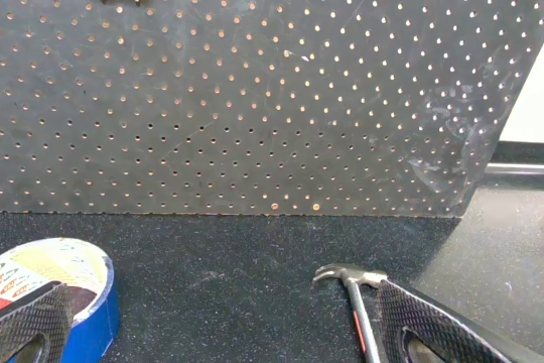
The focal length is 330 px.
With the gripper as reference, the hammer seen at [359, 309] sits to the right.
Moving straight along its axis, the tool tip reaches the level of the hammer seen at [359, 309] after 0.119 metres.
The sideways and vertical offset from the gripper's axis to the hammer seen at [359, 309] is 0.109 metres right and 0.146 metres down.
